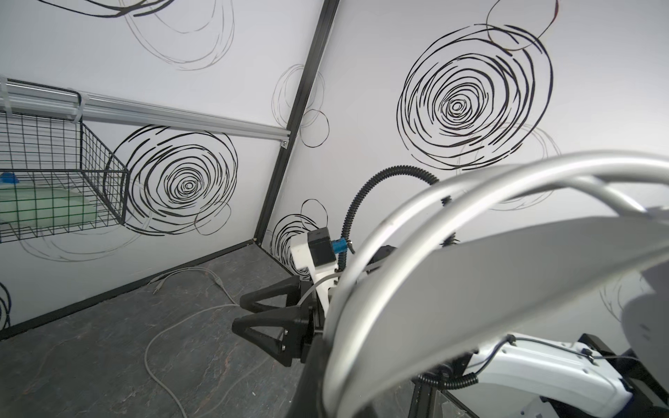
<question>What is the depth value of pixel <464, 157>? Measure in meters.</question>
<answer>About 0.586 m</answer>
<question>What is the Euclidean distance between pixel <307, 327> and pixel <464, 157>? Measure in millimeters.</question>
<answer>About 549 mm</answer>
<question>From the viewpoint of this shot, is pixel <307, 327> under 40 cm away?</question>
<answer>Yes</answer>
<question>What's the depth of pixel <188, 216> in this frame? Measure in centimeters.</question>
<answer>About 67.1 cm</answer>
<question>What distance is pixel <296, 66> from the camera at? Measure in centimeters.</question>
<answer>About 70.2 cm</answer>
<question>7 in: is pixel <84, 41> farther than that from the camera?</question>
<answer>Yes</answer>
